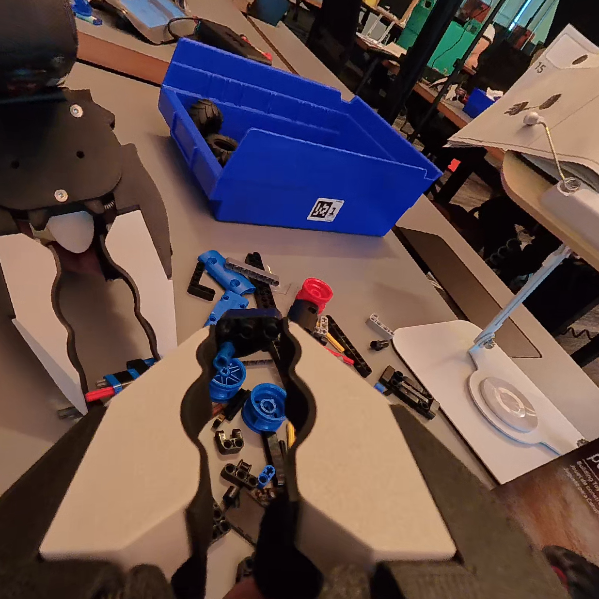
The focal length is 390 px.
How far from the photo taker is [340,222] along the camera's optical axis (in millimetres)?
531

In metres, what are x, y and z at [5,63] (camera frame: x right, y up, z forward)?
(-0.093, 0.071, 0.124)

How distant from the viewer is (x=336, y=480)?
0.234ft

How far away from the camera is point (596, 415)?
1.597 ft

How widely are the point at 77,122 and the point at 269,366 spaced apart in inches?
7.90

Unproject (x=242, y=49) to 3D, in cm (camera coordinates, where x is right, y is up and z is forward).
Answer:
(-10.0, 36.8, 67.0)

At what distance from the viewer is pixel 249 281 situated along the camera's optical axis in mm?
375

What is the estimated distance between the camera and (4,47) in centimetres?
12.2

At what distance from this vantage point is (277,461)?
0.792 feet

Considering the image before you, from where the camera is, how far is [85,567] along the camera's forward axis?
5.0 centimetres

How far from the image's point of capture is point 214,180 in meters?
0.40

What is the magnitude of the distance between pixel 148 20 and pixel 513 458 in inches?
31.13

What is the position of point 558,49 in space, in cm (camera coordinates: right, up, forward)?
(22.3, 21.2, 43.1)

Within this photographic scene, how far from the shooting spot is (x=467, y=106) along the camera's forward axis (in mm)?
2335
